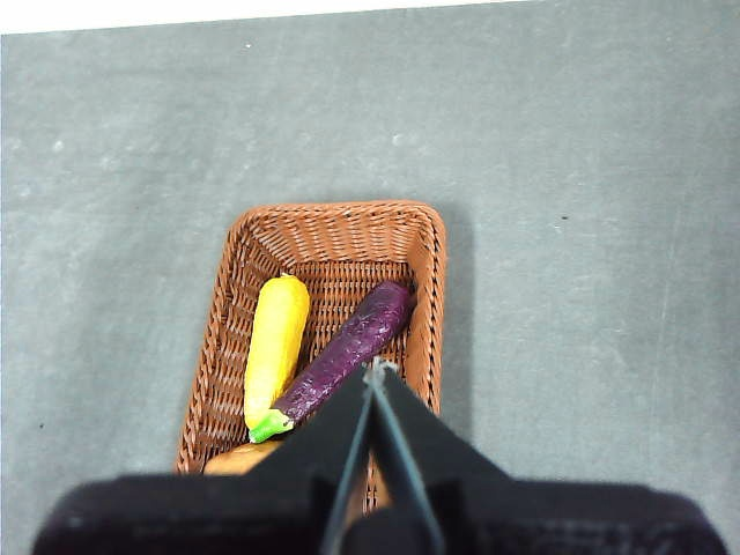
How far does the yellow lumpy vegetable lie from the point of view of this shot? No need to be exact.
42 centimeters

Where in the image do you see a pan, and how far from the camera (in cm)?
This image doesn't seem to have a pan in it.

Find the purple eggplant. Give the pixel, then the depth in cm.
(348, 353), 41 centimeters

